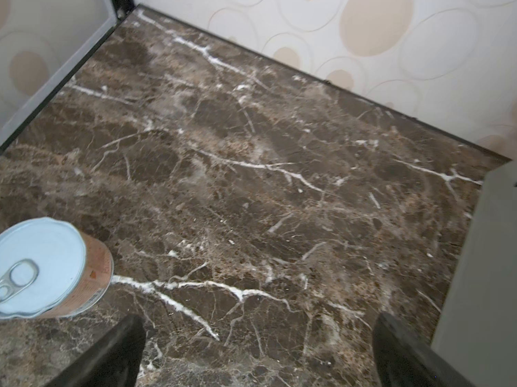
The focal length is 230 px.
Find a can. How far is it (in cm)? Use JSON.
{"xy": [43, 273], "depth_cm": 18.6}
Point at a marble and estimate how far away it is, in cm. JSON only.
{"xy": [276, 206], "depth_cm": 31.5}
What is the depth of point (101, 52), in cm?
35.7
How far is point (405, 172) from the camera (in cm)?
38.4
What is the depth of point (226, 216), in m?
0.296
